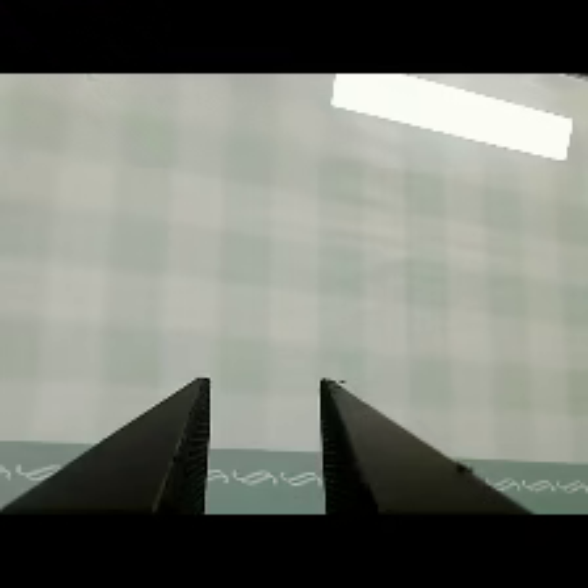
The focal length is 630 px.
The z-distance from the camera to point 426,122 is 547 mm.
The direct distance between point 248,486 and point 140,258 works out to 175 mm.
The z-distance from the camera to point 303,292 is 477 mm.
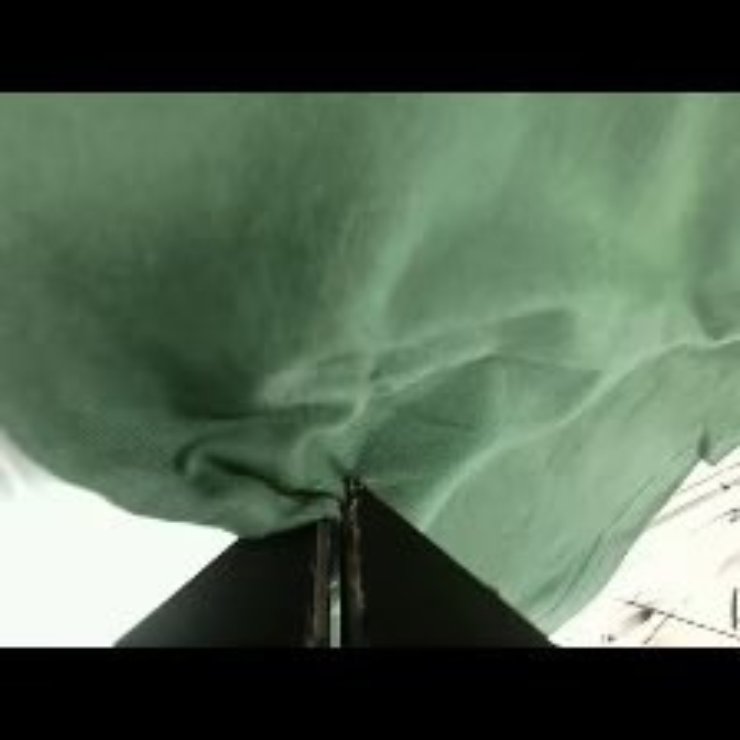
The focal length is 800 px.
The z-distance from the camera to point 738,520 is 369 mm.
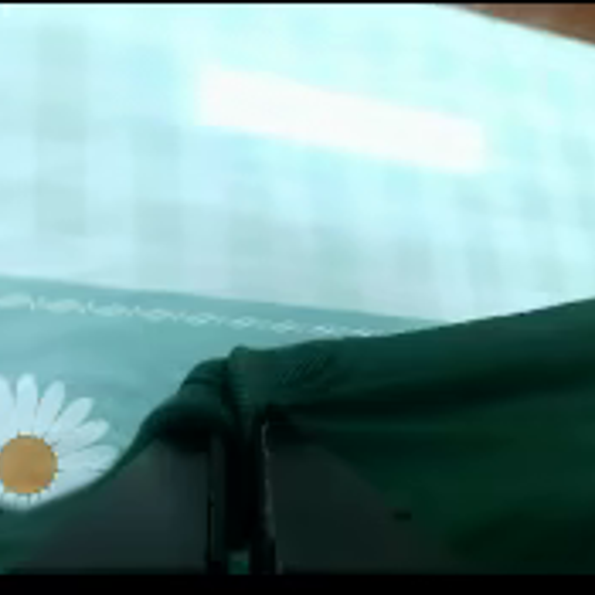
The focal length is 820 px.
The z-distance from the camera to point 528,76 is 889 mm.
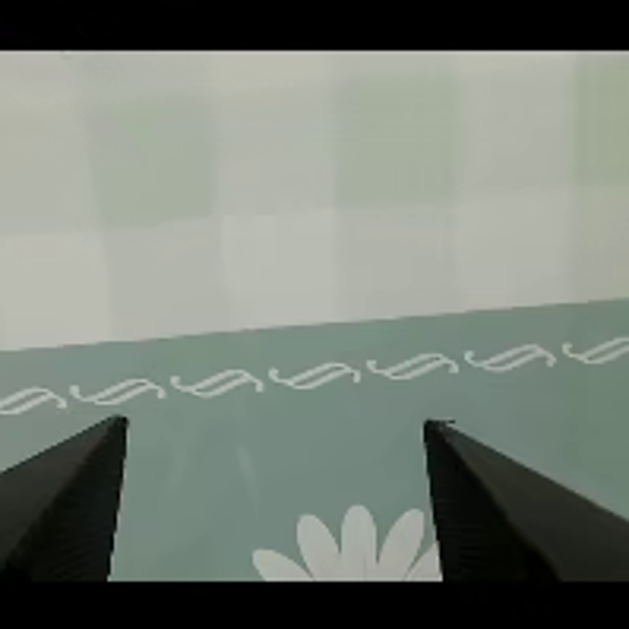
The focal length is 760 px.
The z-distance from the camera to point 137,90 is 237 mm.
